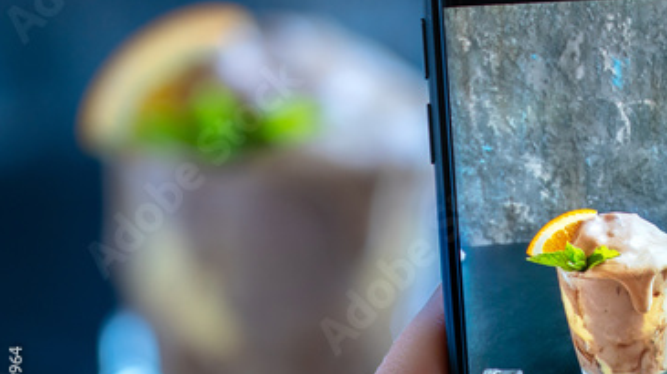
Distance of the orange slice garnish at x=154, y=70 from the lens? A rough figure will do.

As far as I can tell, the orange slice garnish at x=154, y=70 is 30 centimetres from the camera.

The surface at x=4, y=267 — depth? A rough figure will do.

The depth of the surface at x=4, y=267 is 30 centimetres.

How far away from the viewer does the surface at x=240, y=155 sit? A rough figure will do.

Along the camera's viewing axis, the surface at x=240, y=155 is 30 centimetres out.

Quick one: depth of the surface at x=322, y=150? A rough figure will do.

Seen from the camera, the surface at x=322, y=150 lies at a depth of 30 centimetres.

